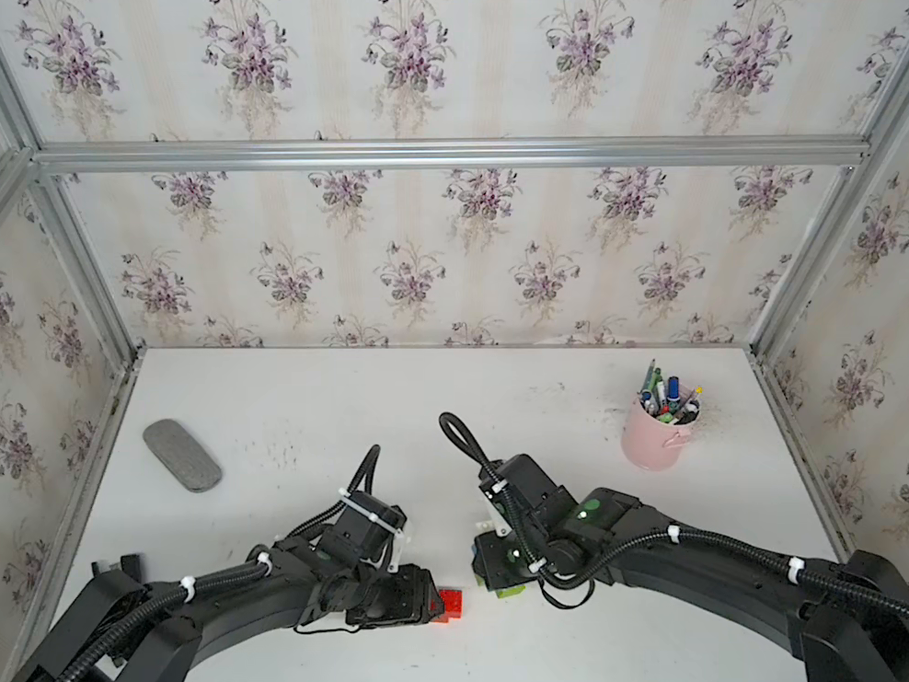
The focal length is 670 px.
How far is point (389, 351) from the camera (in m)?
1.25
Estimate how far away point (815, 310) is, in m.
1.14
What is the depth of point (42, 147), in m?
0.94
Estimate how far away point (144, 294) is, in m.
1.16
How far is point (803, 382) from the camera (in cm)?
117.2
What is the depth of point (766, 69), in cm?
91.3
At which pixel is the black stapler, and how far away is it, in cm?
(126, 563), 92.8 cm
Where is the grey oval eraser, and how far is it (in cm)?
(166, 438), 105.4 cm
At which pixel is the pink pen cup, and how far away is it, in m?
(649, 443), 0.995 m
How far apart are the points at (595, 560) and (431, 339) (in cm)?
72.0
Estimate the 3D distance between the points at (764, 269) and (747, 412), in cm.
24.6
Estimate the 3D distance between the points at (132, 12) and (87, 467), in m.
0.68
